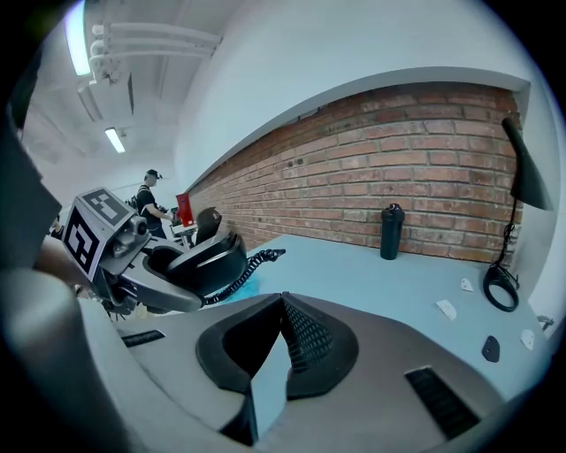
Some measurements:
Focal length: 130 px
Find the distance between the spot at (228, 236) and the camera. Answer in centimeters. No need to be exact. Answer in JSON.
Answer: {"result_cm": 14}
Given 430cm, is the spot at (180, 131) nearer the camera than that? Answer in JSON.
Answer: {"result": true}
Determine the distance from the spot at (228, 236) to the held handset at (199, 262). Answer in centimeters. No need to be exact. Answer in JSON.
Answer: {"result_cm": 4}
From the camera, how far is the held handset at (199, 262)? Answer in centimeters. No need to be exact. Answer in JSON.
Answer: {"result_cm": 13}
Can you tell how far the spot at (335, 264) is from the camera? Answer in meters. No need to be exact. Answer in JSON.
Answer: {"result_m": 0.49}
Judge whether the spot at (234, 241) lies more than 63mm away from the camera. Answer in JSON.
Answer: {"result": true}
